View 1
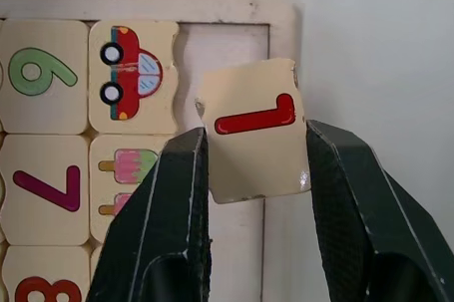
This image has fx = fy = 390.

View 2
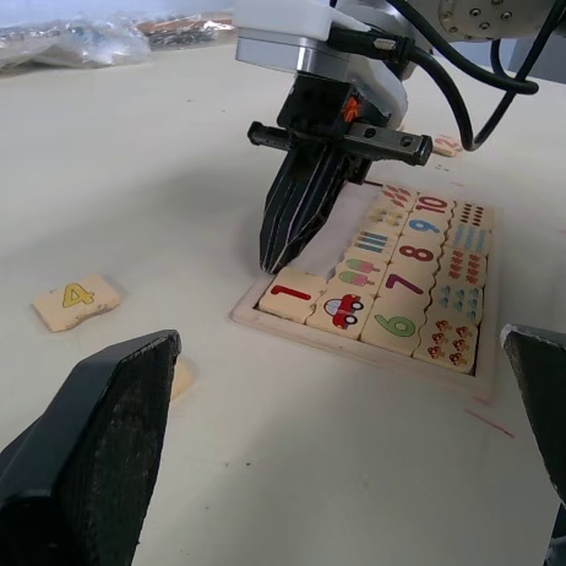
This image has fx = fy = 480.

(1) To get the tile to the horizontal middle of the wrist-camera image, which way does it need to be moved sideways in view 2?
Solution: right
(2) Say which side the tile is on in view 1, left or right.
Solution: left
